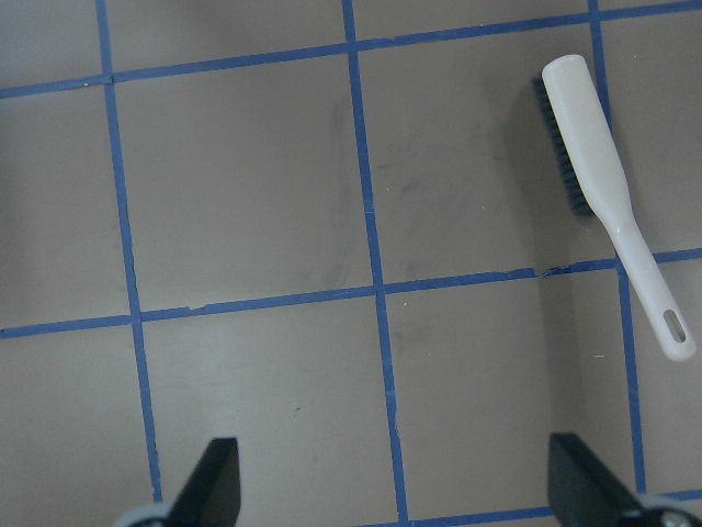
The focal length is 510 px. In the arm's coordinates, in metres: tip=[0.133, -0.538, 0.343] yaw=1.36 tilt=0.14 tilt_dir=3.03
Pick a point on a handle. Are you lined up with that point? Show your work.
Handle: pixel (674, 335)
Spot straight below the gripper: (374, 336)
Error right in the picture ≈ 0.241 m
Error up in the picture ≈ 0.005 m
Picture right, in the arm's axes = (cos(yaw), sin(yaw)) = (cos(1.36), sin(1.36)) = (0.209, 0.978)
Picture up, in the arm's axes = (-sin(yaw), cos(yaw)) = (-0.978, 0.209)
Move = error right × picture right + error up × picture up = 0.241 × (0.209, 0.978) + 0.005 × (-0.978, 0.209) = (0.045, 0.237) m
Goal = tip + move = (0.133, -0.538) + (0.045, 0.237) = (0.178, -0.301) m
Distance to move = √(0.045² + 0.237²) = 0.241 m
Lined up (within 0.02 m)? 0.241 ≥ 0.02, so no
